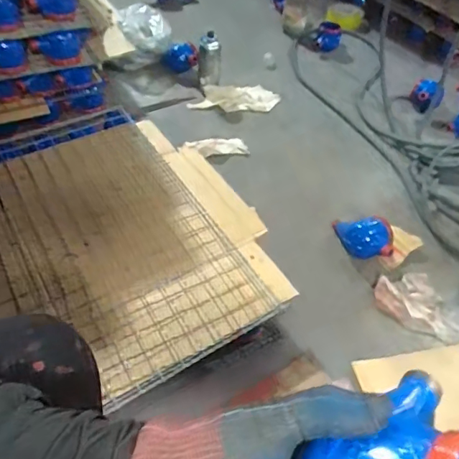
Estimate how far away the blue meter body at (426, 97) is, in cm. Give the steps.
Edge pixels: (413, 106), (438, 84)
Physical size ≈ 9.8 cm
Apparent size = sqrt((438 - 413)^2 + (106 - 84)^2) = 33 px
Focal length ≈ 480 px
Depth = focal length * physical size / apparent size = 480 * 9.8 / 33 = 142.5 cm
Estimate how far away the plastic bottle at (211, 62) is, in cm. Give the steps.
Edge pixels: (209, 30), (209, 85)
Physical size ≈ 15.8 cm
Apparent size = 85 - 30 = 55 px
Depth = focal length * physical size / apparent size = 480 * 15.8 / 55 = 137.9 cm
